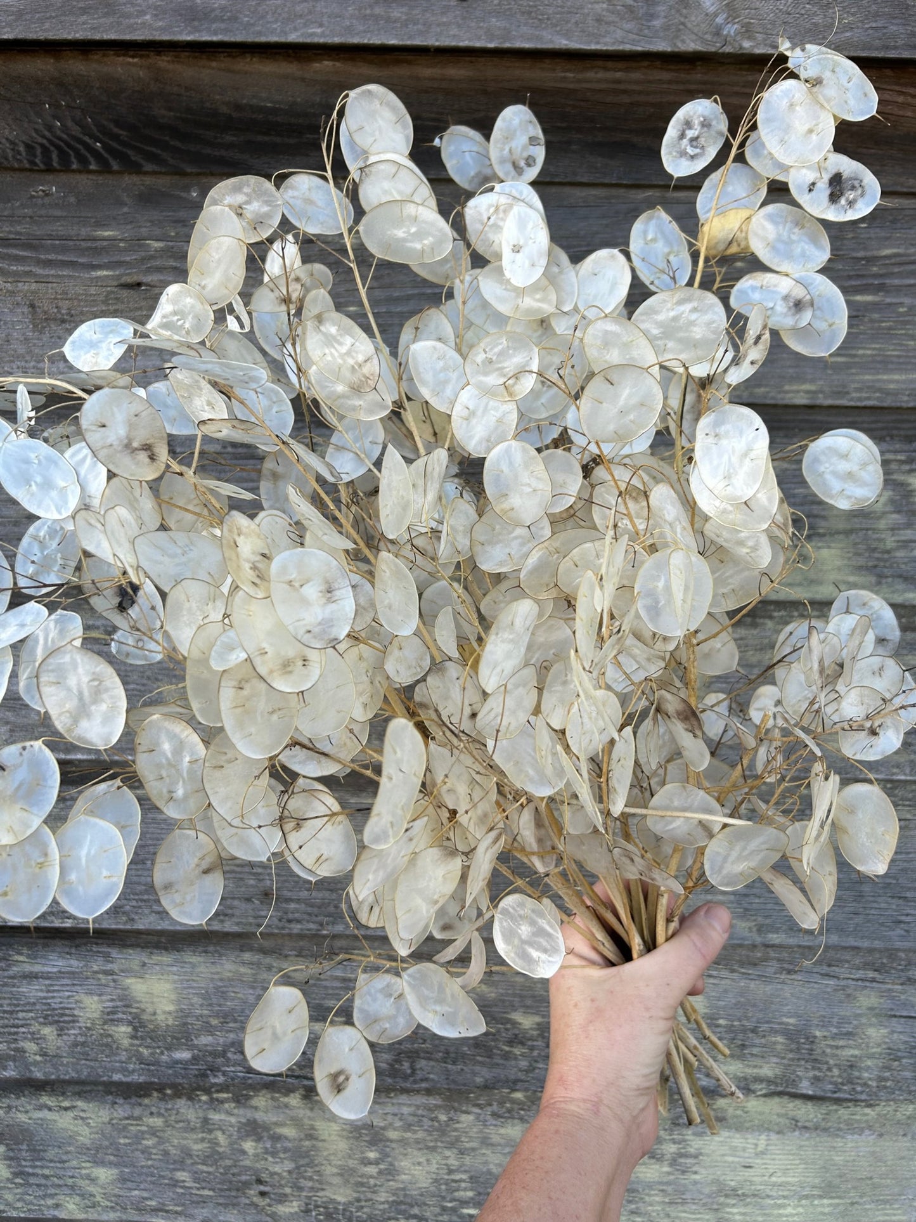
The distance between the camera and the oval papery pod @ (396, 784) comes out to 391 millimeters.
Seen from the camera, the spot at (602, 404) lies at a depth of 419 millimeters.
From the look of it, the spot at (82, 672) is 419 millimeters from the camera.
